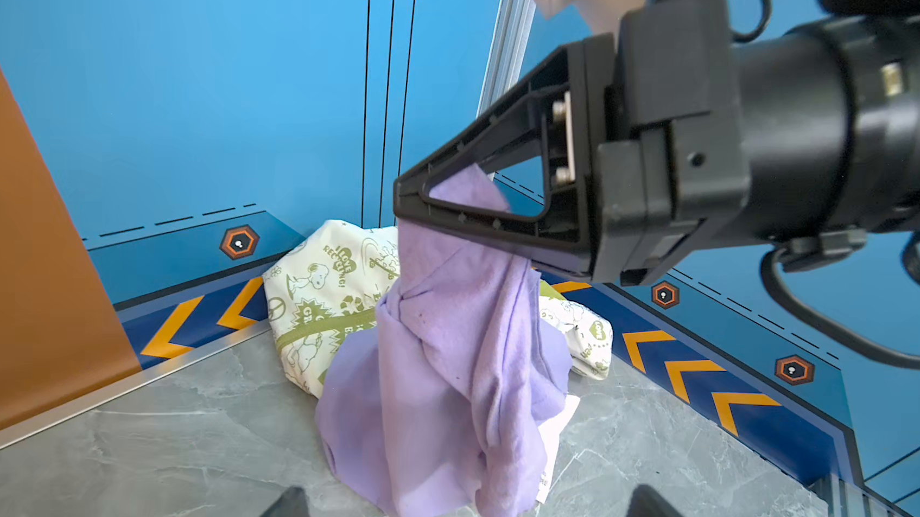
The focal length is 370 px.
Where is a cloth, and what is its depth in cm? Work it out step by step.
Pixel: (327, 285)
Edges: (279, 352), (373, 228)
Size in the image = √((373 - 279)² + (352 - 228)²) = 156 px
Physical size ≈ 18.9 cm
Depth = focal length × physical size / size in the image = 370 × 18.9 / 156 = 44.8 cm
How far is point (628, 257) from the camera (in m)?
0.11
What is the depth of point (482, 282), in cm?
14.7
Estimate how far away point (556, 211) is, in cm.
11.4
